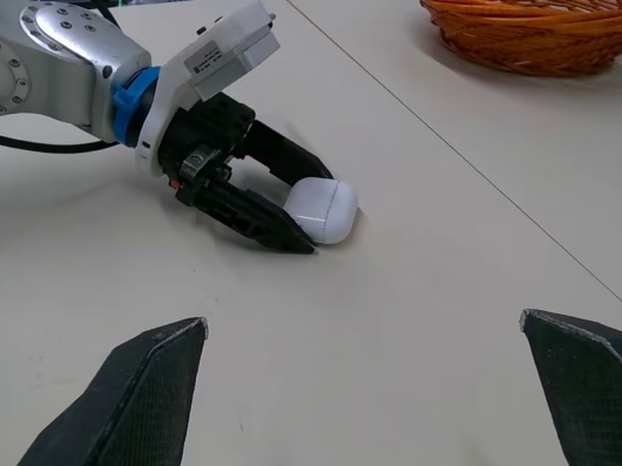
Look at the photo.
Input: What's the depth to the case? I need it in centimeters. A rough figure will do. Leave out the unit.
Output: 31
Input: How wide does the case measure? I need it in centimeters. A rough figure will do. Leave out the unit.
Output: 5
